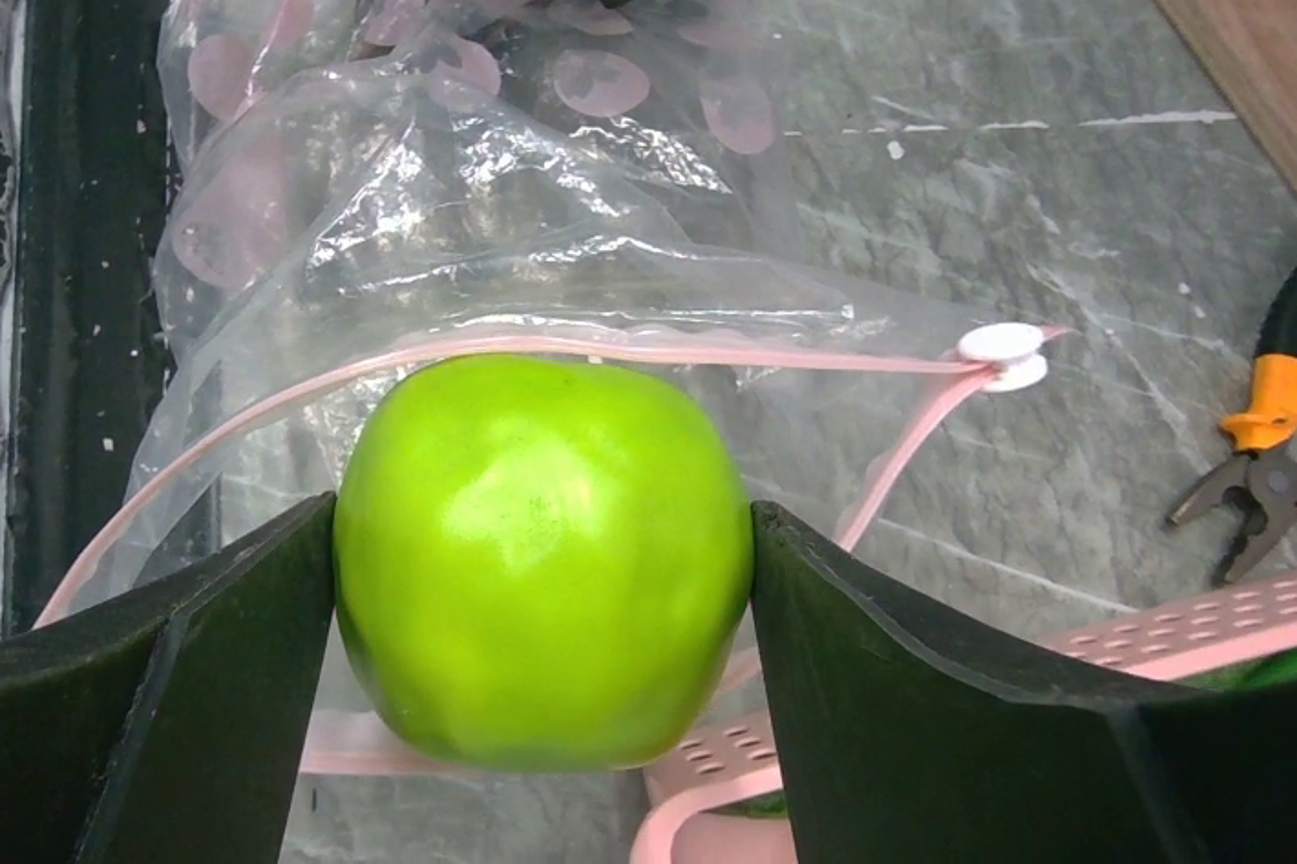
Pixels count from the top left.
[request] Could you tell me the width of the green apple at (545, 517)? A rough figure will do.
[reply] 7 centimeters.
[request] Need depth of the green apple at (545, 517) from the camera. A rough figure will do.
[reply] 12 centimeters.
